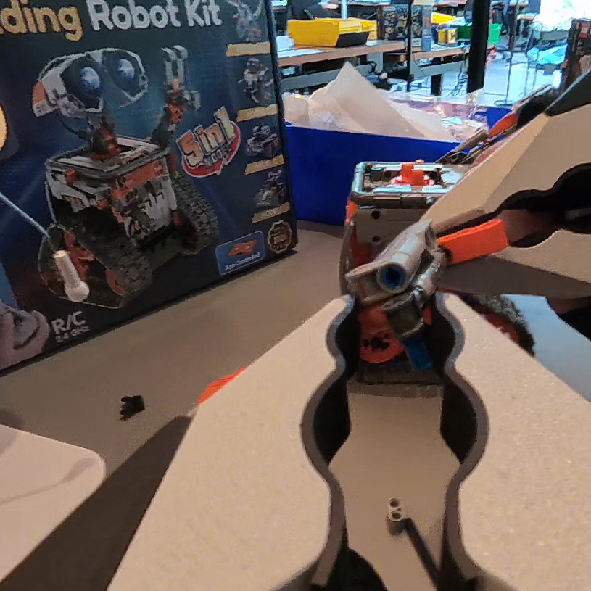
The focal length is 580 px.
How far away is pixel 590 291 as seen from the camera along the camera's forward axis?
186 mm

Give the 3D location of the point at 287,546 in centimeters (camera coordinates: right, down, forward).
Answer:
(0.0, 3.2, 7.1)

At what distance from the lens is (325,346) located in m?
0.112

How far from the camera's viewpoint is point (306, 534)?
0.072m

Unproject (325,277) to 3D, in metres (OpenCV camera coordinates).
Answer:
(0.033, -0.013, 0.539)

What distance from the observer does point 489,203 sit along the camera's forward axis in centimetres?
17.8

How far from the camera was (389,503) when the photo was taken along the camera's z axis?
27.7 cm

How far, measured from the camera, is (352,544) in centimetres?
26.5

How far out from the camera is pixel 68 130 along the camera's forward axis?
1.396 feet

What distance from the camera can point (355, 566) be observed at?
249 mm

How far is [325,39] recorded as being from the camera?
2.875m
